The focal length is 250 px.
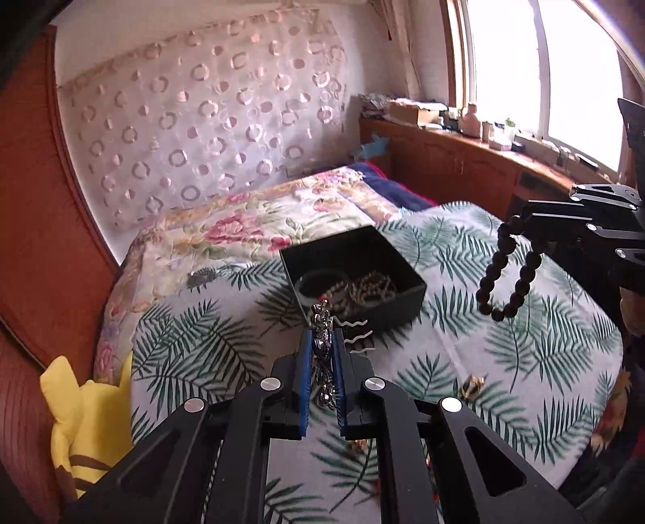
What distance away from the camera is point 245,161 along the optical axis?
1815 mm

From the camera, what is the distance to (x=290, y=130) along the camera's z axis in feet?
5.902

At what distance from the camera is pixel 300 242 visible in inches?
35.93

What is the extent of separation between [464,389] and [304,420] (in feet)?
0.687

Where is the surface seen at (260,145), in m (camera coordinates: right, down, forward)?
(-0.502, -1.058, 1.791)

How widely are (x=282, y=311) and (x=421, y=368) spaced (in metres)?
0.177

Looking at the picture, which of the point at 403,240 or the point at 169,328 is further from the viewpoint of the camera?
the point at 403,240

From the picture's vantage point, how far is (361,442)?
0.182 m

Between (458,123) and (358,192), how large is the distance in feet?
3.482

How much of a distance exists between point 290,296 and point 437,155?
5.190ft

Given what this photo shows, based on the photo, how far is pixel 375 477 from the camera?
0.508 feet

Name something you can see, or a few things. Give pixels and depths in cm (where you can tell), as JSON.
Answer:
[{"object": "gold ring", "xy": [472, 385]}, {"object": "palm-leaf cloth", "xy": [202, 355], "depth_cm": 26.5}, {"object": "silver hair comb", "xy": [322, 323], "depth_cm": 13.1}, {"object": "black box", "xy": [403, 308], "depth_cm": 24.6}, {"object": "yellow plush toy", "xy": [84, 411]}]

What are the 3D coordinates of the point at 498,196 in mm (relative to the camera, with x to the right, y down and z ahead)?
(1011, -450, 1105)

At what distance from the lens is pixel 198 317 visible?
31.1 cm

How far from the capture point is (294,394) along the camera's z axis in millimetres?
77

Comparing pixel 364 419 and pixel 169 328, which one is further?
pixel 169 328

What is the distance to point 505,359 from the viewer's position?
0.697ft
